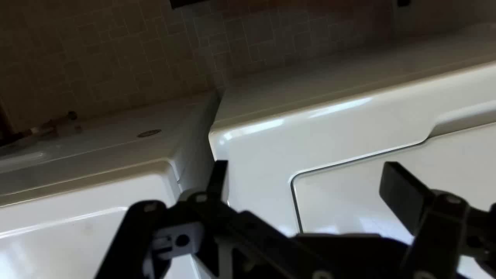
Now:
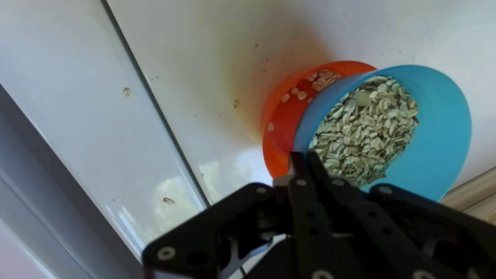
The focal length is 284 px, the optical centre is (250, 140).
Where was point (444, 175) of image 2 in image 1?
out of view
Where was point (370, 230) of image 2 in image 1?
on the gripper
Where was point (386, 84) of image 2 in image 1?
out of view
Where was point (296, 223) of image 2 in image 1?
on the gripper
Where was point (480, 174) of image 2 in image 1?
out of view
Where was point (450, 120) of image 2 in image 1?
out of view
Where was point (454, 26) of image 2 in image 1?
out of view
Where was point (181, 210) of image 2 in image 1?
out of view
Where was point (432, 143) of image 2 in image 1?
out of view
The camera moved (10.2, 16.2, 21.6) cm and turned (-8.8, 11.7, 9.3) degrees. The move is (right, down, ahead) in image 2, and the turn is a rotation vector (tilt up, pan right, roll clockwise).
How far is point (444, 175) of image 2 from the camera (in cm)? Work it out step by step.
Match in image 1: out of view, so can't triangulate
Depth by eye ~ 20.7 cm
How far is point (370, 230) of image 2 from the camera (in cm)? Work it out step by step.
Match in image 1: it moves with the camera, so can't triangulate
Depth by eye ~ 8.9 cm
